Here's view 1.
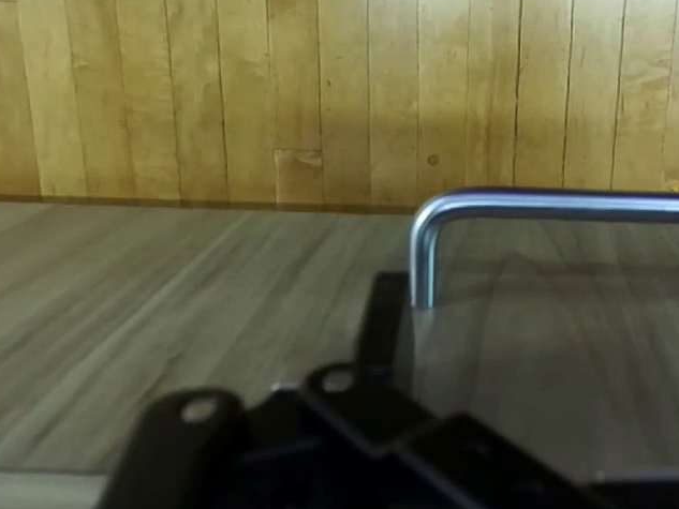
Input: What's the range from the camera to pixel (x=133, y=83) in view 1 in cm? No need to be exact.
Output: Approximately 93 centimetres.
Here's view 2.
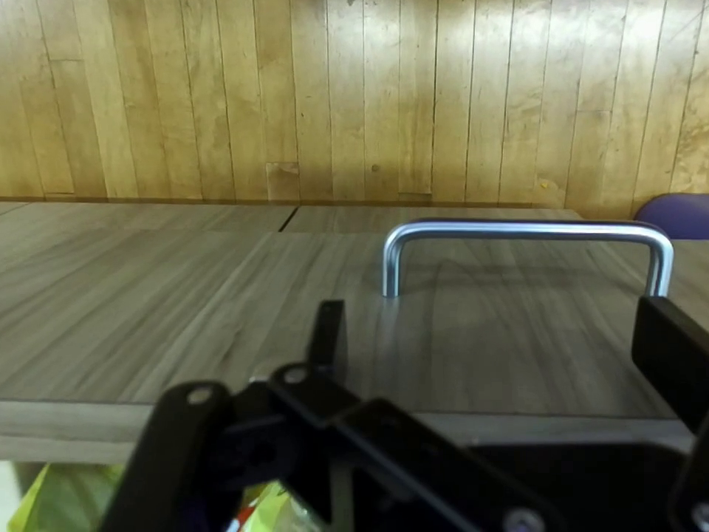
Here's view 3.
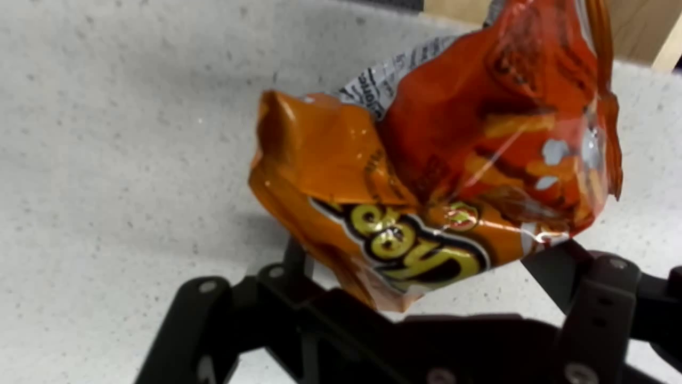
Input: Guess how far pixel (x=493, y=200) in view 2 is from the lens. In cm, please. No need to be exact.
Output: Approximately 90 centimetres.
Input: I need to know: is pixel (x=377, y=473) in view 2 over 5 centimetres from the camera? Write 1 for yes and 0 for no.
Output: 1
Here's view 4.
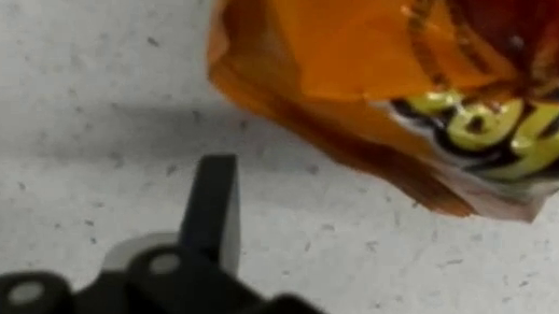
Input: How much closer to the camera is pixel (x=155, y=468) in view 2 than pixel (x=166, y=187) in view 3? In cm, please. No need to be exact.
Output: 7 centimetres.
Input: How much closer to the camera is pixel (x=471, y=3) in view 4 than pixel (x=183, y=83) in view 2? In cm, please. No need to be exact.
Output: 77 centimetres.
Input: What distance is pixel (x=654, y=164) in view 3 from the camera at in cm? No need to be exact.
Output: Approximately 16 centimetres.
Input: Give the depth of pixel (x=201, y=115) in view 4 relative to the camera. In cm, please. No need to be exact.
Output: Approximately 18 centimetres.
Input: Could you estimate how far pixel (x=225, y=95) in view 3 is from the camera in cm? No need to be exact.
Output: Approximately 14 centimetres.
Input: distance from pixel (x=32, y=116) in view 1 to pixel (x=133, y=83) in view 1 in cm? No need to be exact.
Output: Approximately 13 centimetres.
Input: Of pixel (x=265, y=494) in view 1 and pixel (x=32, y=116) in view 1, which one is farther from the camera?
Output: Pixel (x=32, y=116) in view 1.
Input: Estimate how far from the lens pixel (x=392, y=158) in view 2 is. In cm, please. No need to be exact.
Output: Approximately 89 centimetres.
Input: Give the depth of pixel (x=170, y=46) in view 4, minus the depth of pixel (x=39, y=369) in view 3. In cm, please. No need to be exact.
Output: -4 centimetres.
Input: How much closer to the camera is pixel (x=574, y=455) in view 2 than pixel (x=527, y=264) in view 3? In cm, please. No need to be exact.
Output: 6 centimetres.
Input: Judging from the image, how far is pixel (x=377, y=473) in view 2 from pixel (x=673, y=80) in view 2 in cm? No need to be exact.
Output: Approximately 92 centimetres.
